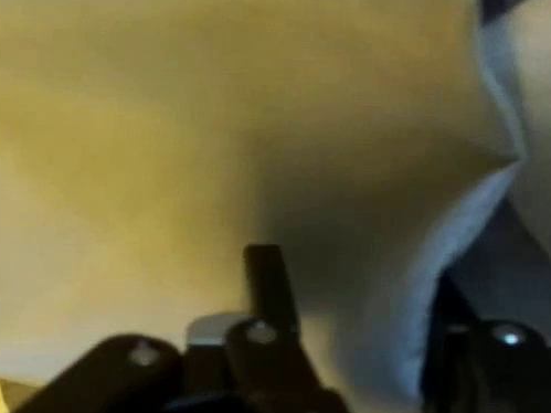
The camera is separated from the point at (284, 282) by 5.9 inches.
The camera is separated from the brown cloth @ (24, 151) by 7.7 inches.
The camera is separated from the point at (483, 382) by 4.8 inches.
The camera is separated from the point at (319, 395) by 4.1 inches.
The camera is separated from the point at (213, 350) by 5.1 inches.
